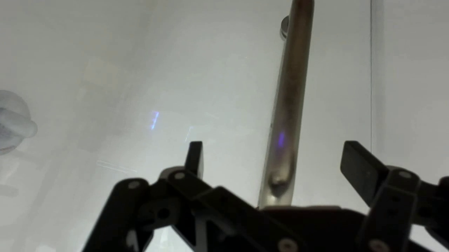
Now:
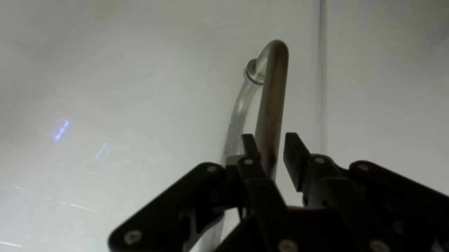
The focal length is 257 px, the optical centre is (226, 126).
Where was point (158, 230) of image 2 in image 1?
on the gripper
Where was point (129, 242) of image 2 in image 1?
on the gripper
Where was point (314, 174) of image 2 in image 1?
on the gripper
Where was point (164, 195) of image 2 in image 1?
on the gripper
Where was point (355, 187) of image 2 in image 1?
on the gripper
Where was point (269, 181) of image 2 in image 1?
on the gripper
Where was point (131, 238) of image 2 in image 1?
on the gripper
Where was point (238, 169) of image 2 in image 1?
on the gripper
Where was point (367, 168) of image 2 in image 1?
on the gripper
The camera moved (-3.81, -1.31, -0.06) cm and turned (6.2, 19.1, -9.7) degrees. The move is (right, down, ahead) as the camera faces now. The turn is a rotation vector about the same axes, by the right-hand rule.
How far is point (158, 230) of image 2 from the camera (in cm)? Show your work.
Same point in image 1: it moves with the camera, so can't triangulate
Depth ≈ 8.4 cm
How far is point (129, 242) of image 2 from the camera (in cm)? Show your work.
Same point in image 1: it moves with the camera, so can't triangulate
Depth ≈ 7.9 cm
